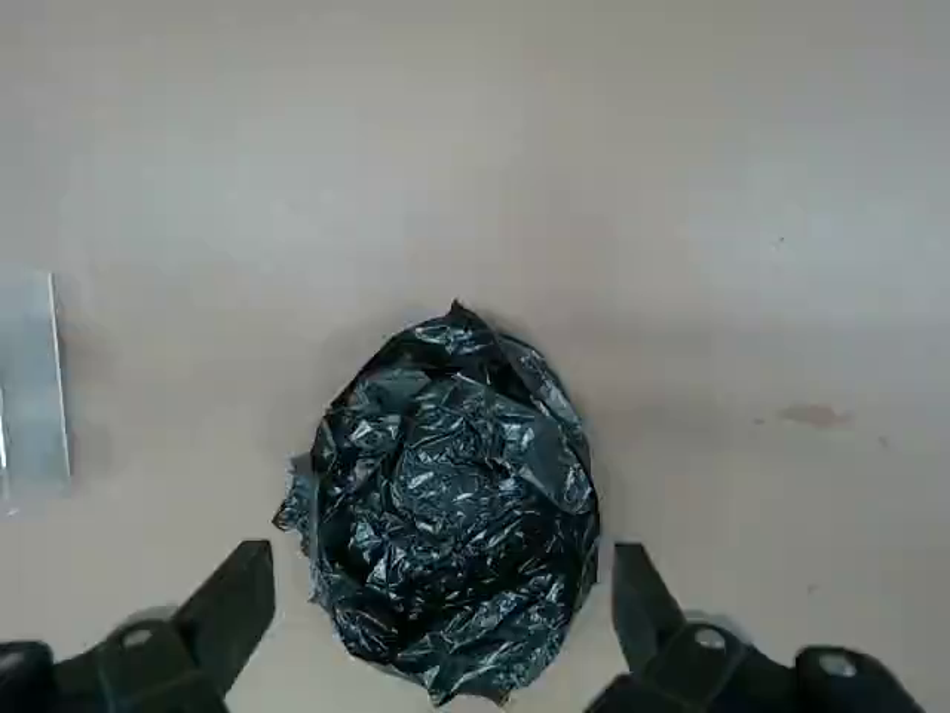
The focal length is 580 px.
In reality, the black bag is thirty-one centimetres wide.
